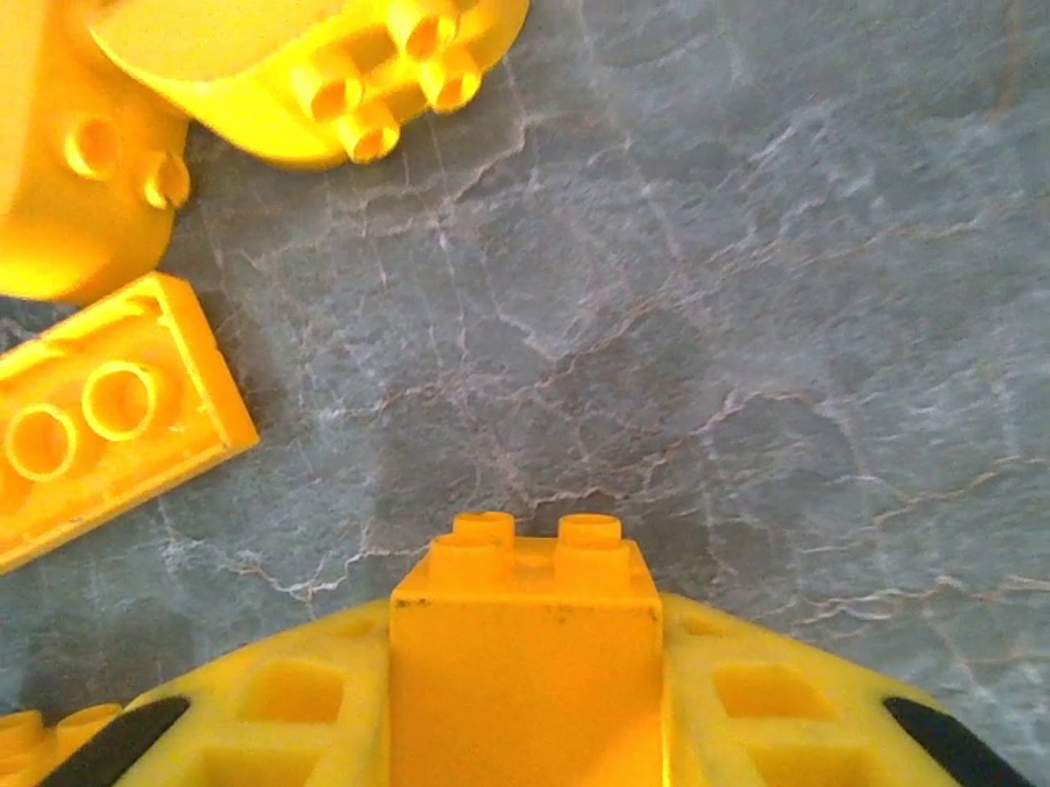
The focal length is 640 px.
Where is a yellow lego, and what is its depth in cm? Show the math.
Pixel: (122, 405)
Opposite edges: (45, 333), (134, 505)
Apparent span = sqrt((134 - 45)^2 + (505 - 333)^2) = 194 px
Actual span: about 3.3 cm
Distance = focal length * actual span / apparent span = 640 * 3.3 / 194 = 10.9 cm
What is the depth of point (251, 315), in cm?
11.7
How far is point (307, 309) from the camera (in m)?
0.115
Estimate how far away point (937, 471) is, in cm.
10.3
